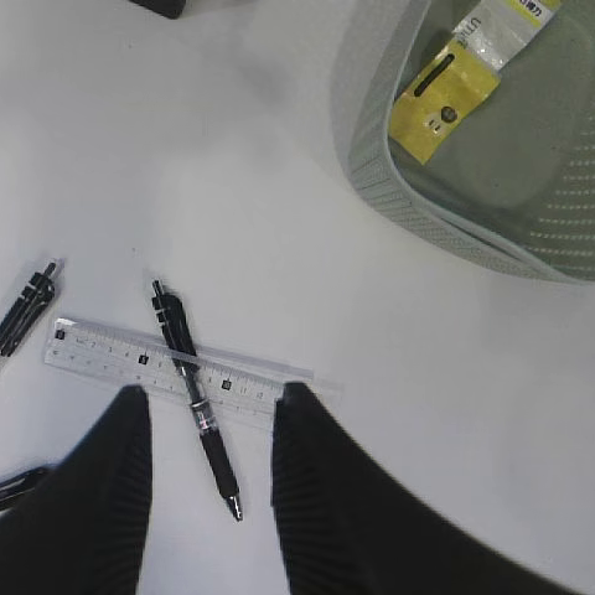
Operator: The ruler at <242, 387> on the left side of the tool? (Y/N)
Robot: N
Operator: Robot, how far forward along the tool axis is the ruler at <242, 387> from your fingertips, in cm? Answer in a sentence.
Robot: Moving straight along its axis, the tool tip reaches the level of the ruler at <242, 387> after 19.8 cm.
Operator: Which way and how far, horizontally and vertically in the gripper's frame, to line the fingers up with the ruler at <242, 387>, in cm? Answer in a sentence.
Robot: The alignment correction needed for the ruler at <242, 387> in the tool frame is 2.2 cm to the right and 13.6 cm down.
